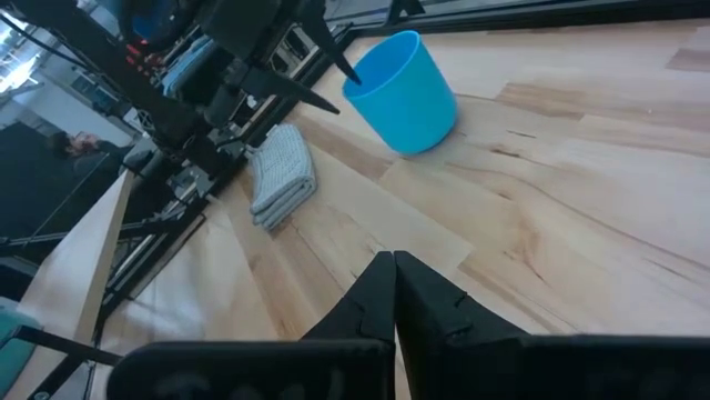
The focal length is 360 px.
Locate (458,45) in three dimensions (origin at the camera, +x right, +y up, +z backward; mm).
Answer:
(128, 196, -447)

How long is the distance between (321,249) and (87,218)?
0.390 meters

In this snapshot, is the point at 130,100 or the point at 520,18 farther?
the point at 130,100

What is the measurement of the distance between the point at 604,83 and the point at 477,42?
0.181 metres

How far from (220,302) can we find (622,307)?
412 mm

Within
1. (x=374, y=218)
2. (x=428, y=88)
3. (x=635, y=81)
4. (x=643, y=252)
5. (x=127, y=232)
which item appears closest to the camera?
(x=643, y=252)

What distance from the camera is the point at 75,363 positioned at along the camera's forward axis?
239 millimetres

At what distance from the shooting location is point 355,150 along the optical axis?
0.458 meters

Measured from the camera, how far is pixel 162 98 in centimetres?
57.9

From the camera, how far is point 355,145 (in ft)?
1.527

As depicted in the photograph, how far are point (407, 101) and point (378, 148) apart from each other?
4.37 inches

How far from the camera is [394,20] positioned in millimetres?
582

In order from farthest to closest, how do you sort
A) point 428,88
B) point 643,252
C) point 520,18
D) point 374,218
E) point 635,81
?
point 520,18
point 374,218
point 428,88
point 635,81
point 643,252

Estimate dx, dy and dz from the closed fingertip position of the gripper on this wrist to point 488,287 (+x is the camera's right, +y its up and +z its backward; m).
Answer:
(0.079, -0.038, -0.133)

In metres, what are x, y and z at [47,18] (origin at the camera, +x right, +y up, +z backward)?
(-0.387, 0.230, -0.447)

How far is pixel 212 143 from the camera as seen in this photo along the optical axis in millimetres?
674

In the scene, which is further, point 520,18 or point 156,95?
point 156,95

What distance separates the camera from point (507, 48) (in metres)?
0.381

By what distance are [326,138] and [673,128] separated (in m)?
0.392

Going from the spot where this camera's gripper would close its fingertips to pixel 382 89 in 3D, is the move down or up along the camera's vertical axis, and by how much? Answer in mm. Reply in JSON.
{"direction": "up", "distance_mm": 115}

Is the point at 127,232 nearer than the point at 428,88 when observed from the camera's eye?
No

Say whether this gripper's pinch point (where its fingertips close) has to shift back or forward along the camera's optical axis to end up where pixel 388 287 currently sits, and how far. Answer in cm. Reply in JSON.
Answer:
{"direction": "back", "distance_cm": 3.0}

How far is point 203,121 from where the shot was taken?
64.9 centimetres

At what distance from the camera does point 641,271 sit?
19.2 cm

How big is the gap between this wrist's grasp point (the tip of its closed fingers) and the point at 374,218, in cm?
24.8

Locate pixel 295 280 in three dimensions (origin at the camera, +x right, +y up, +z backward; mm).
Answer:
(-64, -82, -380)

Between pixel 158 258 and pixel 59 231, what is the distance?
15.8 cm
